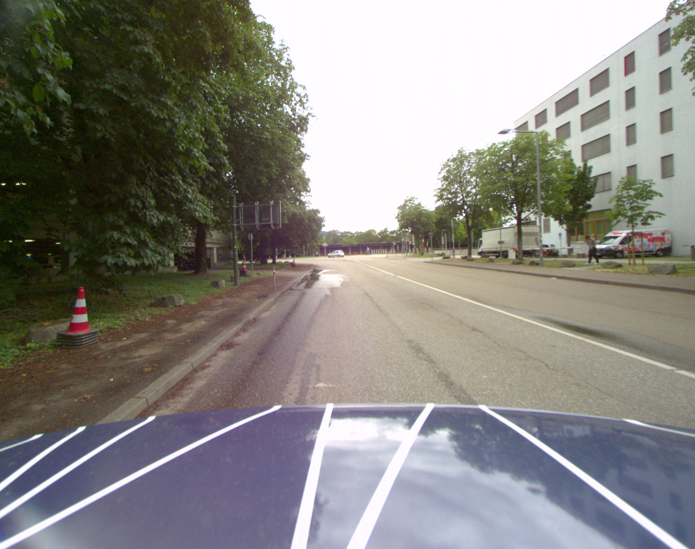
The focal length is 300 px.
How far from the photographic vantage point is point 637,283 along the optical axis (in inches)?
454

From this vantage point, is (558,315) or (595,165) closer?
(558,315)

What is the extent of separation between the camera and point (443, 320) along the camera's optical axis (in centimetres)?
743

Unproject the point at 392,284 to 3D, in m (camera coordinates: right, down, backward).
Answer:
(2.24, 0.45, -15.42)

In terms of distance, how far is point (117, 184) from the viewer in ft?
20.2

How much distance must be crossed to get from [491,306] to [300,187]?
14205 mm

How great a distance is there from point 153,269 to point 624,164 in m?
41.2

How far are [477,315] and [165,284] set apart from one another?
42.7ft

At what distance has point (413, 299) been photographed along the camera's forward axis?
1057 cm

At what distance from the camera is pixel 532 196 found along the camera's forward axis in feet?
72.5

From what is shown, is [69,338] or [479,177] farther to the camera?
[479,177]

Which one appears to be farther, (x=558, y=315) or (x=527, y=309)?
(x=527, y=309)

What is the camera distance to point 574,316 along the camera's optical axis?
7427 mm

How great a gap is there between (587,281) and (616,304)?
4.60 meters

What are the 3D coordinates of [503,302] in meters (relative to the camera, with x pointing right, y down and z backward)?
(4.74, 0.83, -9.50)

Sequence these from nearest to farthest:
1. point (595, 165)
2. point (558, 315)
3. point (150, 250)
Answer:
point (150, 250)
point (558, 315)
point (595, 165)

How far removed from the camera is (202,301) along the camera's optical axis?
984cm

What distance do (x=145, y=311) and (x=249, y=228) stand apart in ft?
22.5

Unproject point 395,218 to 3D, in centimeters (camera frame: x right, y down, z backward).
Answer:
(843, -1035, -5436)

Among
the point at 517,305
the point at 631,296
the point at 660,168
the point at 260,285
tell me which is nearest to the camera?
the point at 517,305

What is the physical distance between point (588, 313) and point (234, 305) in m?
9.59

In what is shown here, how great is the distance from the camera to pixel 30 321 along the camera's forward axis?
225 inches

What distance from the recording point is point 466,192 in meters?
27.4
